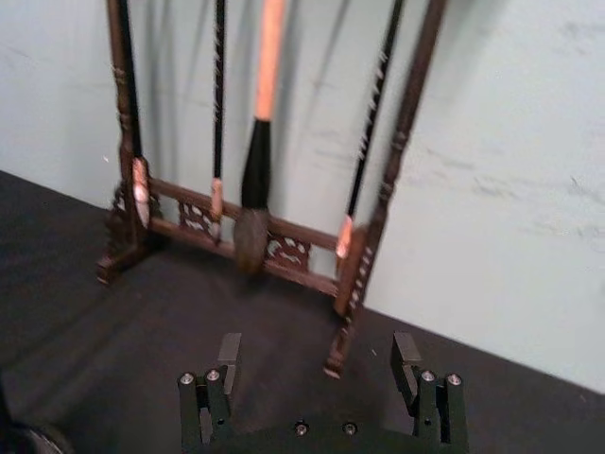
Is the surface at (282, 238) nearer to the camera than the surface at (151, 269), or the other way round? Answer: The surface at (282, 238)
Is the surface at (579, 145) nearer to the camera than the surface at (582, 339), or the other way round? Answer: The surface at (579, 145)
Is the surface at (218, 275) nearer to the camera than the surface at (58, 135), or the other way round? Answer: The surface at (218, 275)
